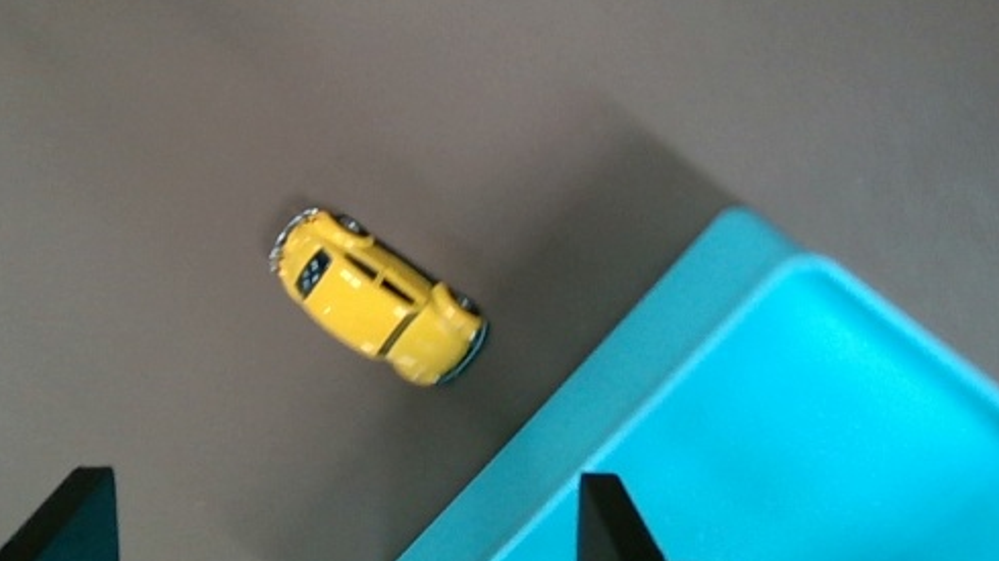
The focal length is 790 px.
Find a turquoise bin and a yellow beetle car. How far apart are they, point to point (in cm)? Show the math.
Turquoise bin: at (806, 449), depth ≈ 40.5 cm
Yellow beetle car: at (372, 300), depth ≈ 38.0 cm
Gap across the image ≈ 23.7 cm
Depth gap = 40.5 − 38.0 = 2.5 cm
Total distance = √(gap across the image² + depth gap²) = √(23.7² + 2.5²) = 23.8 cm
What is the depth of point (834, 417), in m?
0.40
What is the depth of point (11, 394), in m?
0.47
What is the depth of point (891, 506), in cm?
41.0
